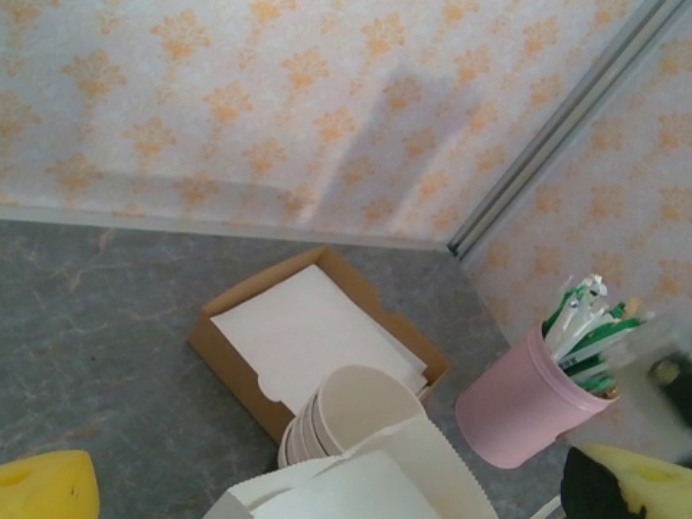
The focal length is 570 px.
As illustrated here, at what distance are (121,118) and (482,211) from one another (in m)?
0.591

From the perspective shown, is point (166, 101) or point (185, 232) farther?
point (185, 232)

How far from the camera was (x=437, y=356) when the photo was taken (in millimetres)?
663

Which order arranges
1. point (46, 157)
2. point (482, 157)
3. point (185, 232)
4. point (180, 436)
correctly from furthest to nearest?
point (482, 157) > point (185, 232) > point (46, 157) > point (180, 436)

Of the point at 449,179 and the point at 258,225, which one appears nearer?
the point at 258,225

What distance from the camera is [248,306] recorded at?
2.035ft

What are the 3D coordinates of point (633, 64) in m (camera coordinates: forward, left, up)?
(0.772, -0.383, 0.261)

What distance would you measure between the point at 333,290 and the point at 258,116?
0.227 metres

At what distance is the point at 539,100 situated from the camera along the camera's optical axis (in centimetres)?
81.4

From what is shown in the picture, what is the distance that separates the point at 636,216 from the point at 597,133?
0.135 metres

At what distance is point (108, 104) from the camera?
575 millimetres

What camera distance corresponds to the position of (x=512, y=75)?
0.761 m

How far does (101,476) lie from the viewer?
0.449m

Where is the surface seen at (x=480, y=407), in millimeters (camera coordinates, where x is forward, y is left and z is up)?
(659, -155, -170)

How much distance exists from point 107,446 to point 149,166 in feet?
1.061

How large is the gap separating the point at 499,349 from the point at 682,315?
0.233 metres

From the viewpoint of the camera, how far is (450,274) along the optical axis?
0.907 metres

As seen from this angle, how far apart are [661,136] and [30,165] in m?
0.765

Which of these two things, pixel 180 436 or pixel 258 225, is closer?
pixel 180 436

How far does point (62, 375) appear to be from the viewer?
491mm

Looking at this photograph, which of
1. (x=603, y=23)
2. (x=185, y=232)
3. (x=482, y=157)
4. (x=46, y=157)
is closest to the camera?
(x=46, y=157)

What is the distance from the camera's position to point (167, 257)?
647mm

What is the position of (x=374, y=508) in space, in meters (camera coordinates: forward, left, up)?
(0.259, -0.013, -0.114)
